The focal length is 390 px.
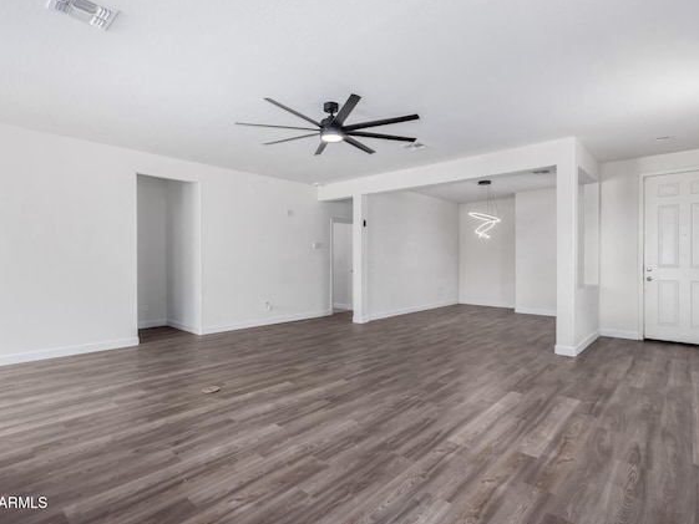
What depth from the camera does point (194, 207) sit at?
626cm

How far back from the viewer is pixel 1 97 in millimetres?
3681

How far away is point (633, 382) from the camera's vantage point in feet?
12.3

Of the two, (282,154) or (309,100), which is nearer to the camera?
(309,100)

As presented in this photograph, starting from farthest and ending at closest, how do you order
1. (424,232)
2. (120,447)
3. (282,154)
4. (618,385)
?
(424,232)
(282,154)
(618,385)
(120,447)

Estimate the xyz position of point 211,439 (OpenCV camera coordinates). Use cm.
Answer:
(-93, 120, 264)

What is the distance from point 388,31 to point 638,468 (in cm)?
308

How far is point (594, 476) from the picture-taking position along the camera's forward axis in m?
2.16

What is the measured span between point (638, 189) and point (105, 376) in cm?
733

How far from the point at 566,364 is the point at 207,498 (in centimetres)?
400

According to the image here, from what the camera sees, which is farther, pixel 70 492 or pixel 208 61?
pixel 208 61

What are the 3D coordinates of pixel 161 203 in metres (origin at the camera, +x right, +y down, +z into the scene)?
(-3.42, -1.07, 7.11)

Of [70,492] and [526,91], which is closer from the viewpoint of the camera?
[70,492]

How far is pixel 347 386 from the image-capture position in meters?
3.70

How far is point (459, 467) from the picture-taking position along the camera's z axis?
227 cm

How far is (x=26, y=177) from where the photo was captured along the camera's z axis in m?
4.63

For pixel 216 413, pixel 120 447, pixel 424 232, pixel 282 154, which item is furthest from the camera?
pixel 424 232

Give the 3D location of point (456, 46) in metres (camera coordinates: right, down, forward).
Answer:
(0.74, -1.50, 2.66)

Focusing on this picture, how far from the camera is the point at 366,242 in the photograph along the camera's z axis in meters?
7.38

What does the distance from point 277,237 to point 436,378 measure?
4.34 m

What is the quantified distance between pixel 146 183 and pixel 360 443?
6.27 metres

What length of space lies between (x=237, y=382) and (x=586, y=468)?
9.73 ft

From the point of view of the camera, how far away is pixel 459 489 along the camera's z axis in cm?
205
